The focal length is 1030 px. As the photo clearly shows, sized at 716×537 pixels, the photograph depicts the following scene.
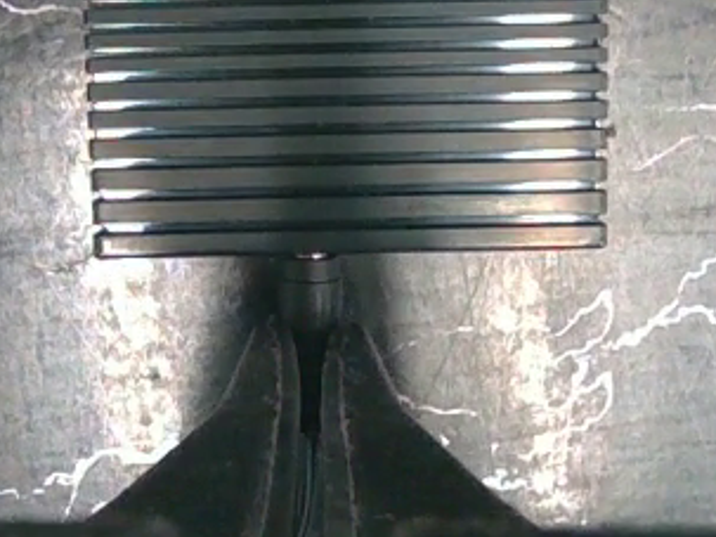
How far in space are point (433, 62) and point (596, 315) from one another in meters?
0.057

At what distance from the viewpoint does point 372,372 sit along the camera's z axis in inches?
4.82

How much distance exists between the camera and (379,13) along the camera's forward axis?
0.122 m

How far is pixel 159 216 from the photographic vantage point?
128 millimetres

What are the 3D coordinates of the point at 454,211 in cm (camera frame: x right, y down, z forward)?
(1.2, -0.7, 12.7)

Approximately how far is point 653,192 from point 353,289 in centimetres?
4.8

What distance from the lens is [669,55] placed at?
15.4cm

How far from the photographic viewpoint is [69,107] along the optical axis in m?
0.152

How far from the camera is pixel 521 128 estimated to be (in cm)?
12.5

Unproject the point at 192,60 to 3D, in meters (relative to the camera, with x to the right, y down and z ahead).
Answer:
(-0.020, -0.025, 0.123)

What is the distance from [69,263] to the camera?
0.157m

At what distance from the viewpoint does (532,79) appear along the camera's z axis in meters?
0.124

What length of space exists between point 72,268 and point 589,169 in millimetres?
79

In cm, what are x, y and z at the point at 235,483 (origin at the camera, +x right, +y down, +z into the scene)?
(-1.0, 1.8, 8.7)

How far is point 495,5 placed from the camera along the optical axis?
122 millimetres

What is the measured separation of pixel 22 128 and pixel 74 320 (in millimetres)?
30

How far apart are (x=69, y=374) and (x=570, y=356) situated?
0.257 feet
